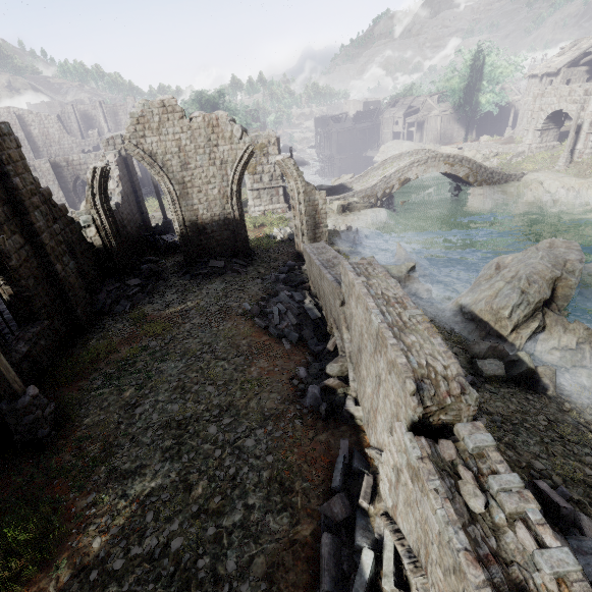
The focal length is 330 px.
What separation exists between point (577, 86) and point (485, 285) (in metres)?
31.1

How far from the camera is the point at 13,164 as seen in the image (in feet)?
32.2

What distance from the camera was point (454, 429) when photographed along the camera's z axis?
3813mm

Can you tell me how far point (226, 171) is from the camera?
1498cm

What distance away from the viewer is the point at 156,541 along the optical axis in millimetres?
5379

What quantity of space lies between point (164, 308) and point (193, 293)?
139 cm

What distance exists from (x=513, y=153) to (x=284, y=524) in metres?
46.5

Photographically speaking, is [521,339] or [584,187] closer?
[521,339]

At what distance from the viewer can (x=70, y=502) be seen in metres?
6.22

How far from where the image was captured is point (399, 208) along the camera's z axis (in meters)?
31.5

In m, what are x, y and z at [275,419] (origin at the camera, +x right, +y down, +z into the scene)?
(-0.46, 2.76, 7.37)

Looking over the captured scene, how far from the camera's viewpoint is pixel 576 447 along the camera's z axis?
7.03 meters

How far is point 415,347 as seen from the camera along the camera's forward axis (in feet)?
16.1

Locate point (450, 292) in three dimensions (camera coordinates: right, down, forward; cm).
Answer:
(752, -16, 1588)

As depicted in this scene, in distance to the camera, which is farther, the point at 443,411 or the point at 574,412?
the point at 574,412

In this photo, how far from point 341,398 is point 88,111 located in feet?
219

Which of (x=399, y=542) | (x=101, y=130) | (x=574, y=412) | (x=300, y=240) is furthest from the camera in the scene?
(x=101, y=130)

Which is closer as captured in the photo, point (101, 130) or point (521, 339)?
point (521, 339)

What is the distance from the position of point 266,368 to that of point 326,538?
15.2 ft

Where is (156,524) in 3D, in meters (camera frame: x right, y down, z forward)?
(-2.39, 3.90, 5.66)

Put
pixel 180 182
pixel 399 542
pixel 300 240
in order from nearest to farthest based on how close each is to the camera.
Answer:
pixel 399 542, pixel 180 182, pixel 300 240

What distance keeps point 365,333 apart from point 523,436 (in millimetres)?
4283

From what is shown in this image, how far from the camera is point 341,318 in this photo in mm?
7810
